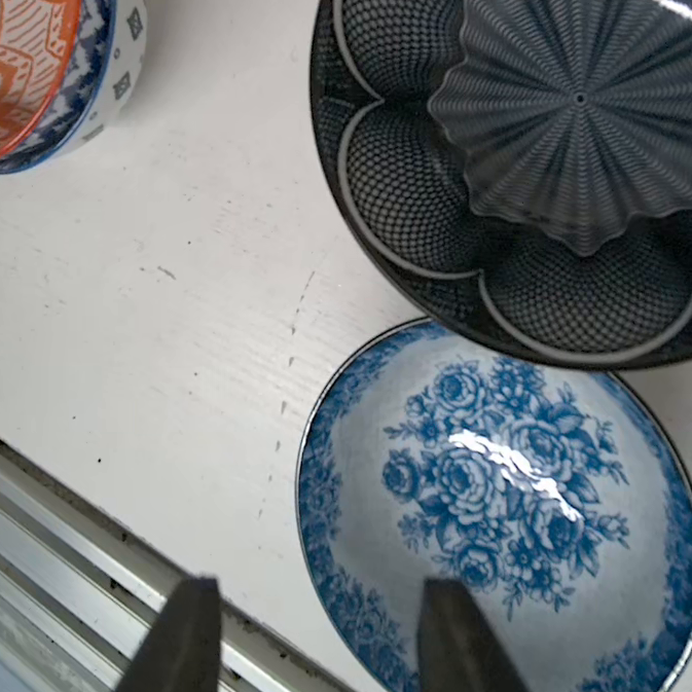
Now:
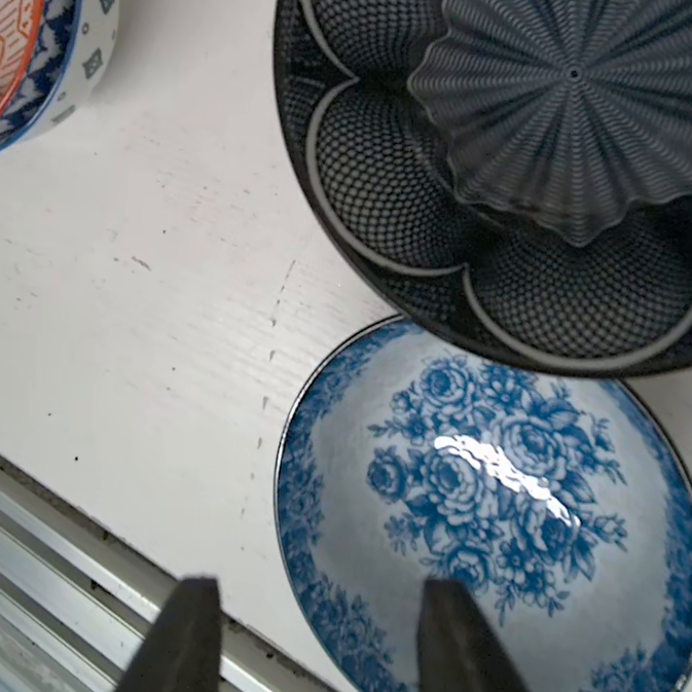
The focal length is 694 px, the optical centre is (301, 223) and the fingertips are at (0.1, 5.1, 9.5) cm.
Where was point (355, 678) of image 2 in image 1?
[371, 666]
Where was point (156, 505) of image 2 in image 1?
[176, 506]
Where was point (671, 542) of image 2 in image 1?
[671, 536]
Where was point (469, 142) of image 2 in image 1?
[484, 159]
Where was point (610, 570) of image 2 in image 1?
[613, 567]
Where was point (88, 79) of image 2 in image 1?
[118, 100]
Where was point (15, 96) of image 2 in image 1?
[46, 111]
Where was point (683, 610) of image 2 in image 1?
[681, 599]
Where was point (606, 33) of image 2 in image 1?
[609, 62]
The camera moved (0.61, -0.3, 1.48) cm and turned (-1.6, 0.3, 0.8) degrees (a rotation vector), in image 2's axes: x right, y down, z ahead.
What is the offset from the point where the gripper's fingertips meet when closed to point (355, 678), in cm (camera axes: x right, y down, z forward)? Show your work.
In image 1: (371, 666)
Lens distortion: small
Without the rotation = (371, 666) rotated by (1.6, -0.3, -0.8) degrees = (372, 638)
Shift in y = 638 - 678 = -40 px
Pixels from centre = 638 - 223 = 415 px
Depth = (focal length * move down - pixels from centre * move ahead) / shift = (694 * (-0.3) - 415 * 1.48) / (-40) = (-208.2 - 614.2) / (-40) = -822.4 / (-40) = 20.6 cm
Right of the camera ~ 1.6 cm
Down from the camera ~ 12.6 cm
From the fingertips = (right, down, depth) - fingertips = (1.6, 12.6, 20.6) - (0.1, 5.1, 9.5) = (1.5, 7.5, 11.1) cm
Between the fingers? no
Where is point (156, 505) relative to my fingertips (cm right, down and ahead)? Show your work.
In image 1: (176, 506)
Lens distortion: small
Without the rotation = (176, 506) rotated by (1.6, -0.3, -0.8) degrees = (177, 486)
Shift in x = 177 - 156 = 21 px
Pixels from centre = 177 - 301 = -124 px
Depth = (focal length * move right - pixels from centre * move ahead) / shift = (694 * 0.61 - (-124) * 1.48) / 21 = (423.34 - (-183.52)) / 21 = 606.86 / 21 = 28.9 cm
Right of the camera ~ -6.0 cm
Down from the camera ~ 11.0 cm
From the fingertips = (right, down, depth) - fingertips = (-6.0, 11.0, 28.9) - (0.1, 5.1, 9.5) = (-6.1, 5.9, 19.4) cm
Between the fingers? no
